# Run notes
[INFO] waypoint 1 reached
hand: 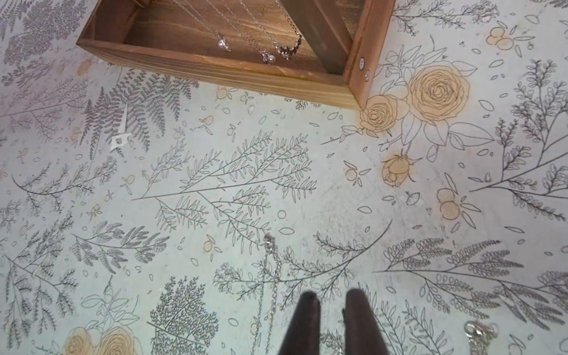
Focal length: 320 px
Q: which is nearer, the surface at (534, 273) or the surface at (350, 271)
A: The nearer one is the surface at (534, 273).
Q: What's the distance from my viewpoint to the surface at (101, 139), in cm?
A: Looks like 34.3 centimetres.
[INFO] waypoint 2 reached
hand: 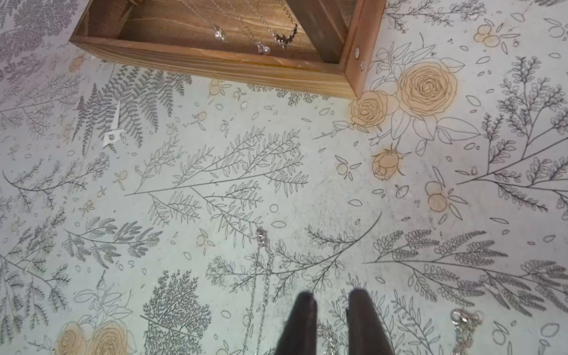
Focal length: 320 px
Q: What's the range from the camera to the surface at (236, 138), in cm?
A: Around 25.9 centimetres.
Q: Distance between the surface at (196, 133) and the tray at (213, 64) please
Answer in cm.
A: About 6.1 centimetres, straight-line.
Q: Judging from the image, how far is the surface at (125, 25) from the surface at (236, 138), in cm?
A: 19.5 centimetres
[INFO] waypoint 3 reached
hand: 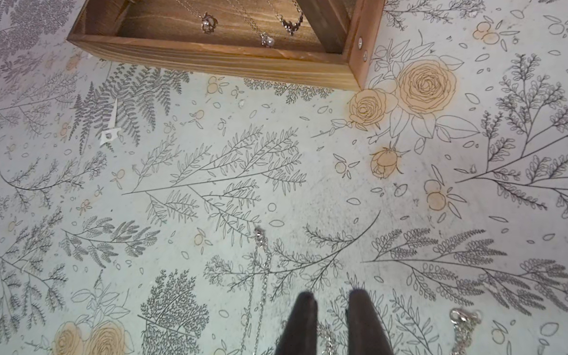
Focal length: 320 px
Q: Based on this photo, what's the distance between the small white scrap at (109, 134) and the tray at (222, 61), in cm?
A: approx 15.6 centimetres
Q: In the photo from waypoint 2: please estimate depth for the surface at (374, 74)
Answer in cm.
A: Around 20.9 centimetres.
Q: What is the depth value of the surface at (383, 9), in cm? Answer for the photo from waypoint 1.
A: 19.7 centimetres, roughly.
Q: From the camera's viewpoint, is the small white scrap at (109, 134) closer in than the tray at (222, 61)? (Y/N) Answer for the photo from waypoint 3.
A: N
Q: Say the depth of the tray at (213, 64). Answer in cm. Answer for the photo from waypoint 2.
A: Roughly 24.5 centimetres from the viewpoint.
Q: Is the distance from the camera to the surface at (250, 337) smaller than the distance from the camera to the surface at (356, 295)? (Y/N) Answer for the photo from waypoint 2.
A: N
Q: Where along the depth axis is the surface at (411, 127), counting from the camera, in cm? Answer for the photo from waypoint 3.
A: 18.6 centimetres or so.
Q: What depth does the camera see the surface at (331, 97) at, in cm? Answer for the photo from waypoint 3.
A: I'd estimate 22.0 centimetres.
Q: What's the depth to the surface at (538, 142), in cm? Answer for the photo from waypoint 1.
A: The depth is 15.1 centimetres.
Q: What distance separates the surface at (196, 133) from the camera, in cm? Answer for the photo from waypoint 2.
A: Its depth is about 28.1 centimetres.
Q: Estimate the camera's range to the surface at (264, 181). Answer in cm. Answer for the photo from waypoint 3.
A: Maybe 23.3 centimetres.
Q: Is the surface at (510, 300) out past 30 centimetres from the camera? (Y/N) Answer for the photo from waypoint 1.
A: N
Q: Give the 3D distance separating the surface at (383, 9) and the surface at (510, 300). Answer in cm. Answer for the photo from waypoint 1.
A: Around 17.2 centimetres, point to point.
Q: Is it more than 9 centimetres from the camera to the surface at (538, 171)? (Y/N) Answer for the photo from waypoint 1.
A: Y
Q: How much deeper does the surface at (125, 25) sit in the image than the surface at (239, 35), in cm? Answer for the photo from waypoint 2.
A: by 7.2 centimetres
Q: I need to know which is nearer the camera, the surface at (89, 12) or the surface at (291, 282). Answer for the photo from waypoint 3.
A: Closer: the surface at (291, 282)
